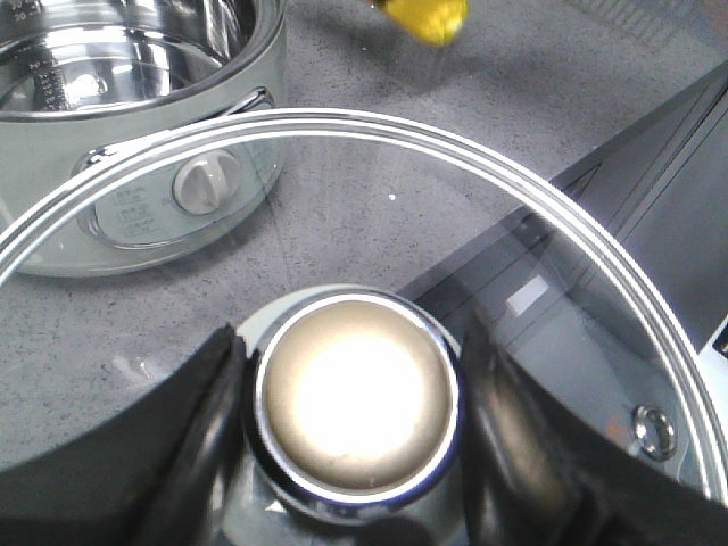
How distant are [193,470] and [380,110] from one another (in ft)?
1.49

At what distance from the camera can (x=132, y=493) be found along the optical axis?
0.209 ft

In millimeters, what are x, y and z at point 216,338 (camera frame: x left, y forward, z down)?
(28, 107, 17)

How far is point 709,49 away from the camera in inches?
26.45

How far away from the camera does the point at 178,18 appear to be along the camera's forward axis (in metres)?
0.44

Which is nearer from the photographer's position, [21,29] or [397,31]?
[21,29]

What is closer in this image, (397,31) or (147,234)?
(147,234)

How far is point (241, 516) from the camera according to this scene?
0.10 metres

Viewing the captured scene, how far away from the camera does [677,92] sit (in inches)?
23.60

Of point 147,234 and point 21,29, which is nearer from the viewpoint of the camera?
point 147,234

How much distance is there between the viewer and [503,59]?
0.59 meters

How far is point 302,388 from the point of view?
0.10 m

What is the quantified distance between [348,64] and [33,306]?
1.153 ft

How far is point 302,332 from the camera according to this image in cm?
10.9

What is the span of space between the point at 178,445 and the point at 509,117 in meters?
0.50

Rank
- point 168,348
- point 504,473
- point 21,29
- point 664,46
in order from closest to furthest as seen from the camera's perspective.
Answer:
point 504,473
point 168,348
point 21,29
point 664,46

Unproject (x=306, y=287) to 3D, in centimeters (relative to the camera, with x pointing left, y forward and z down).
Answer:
(3.9, 37.5, 2.7)

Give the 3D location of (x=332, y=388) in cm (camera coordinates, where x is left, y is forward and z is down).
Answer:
(0.6, 10.4, 2.6)

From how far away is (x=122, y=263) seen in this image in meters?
0.32

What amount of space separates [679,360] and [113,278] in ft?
1.03

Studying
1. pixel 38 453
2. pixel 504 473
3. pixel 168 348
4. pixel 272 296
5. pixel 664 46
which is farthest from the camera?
pixel 664 46

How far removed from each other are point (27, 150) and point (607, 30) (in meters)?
0.64
